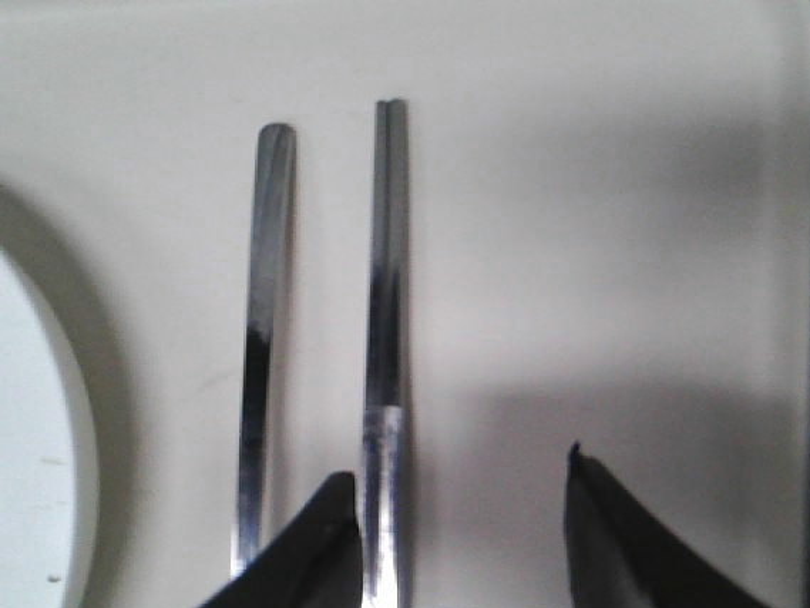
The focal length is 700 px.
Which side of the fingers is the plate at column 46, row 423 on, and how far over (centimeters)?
Approximately 10.9cm left.
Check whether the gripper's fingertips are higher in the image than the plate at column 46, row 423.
No.
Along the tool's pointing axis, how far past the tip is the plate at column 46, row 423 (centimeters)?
That'd be 6.4cm.
